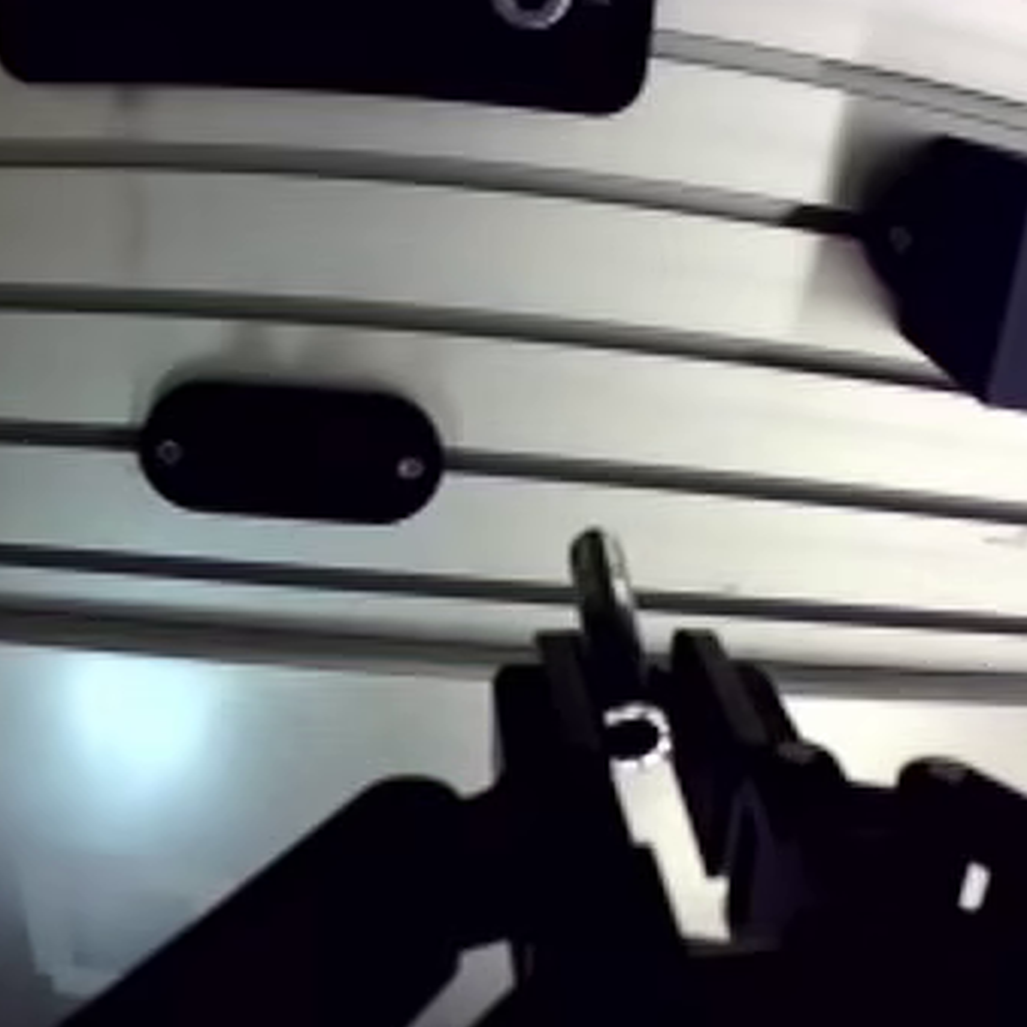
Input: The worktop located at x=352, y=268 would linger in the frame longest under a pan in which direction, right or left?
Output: left
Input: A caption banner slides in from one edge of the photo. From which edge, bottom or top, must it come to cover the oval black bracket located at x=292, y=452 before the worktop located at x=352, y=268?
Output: bottom
